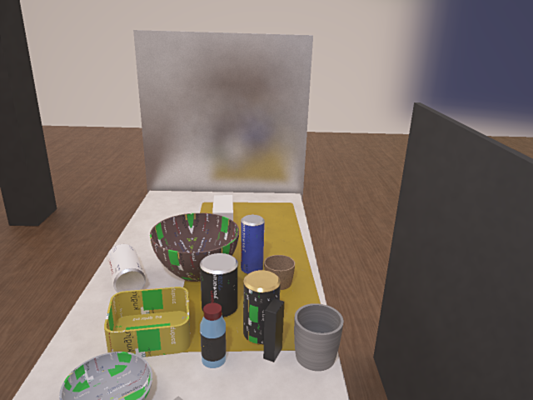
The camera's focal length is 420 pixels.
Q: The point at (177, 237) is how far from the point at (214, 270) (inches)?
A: 10
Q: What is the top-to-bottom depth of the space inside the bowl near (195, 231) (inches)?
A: 4
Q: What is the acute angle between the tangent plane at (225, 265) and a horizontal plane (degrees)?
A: 1
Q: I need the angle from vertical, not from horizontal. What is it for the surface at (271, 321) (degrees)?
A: 0
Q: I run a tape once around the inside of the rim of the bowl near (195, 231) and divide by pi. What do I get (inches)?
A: 8
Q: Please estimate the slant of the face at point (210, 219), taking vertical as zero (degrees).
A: 8
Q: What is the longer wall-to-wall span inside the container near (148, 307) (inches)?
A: 5
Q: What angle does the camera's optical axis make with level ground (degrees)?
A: 23
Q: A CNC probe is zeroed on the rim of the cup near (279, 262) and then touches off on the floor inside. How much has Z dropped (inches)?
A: 2
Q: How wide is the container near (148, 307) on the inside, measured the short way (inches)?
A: 4
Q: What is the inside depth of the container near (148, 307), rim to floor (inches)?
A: 2
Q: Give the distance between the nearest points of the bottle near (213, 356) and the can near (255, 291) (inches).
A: 2
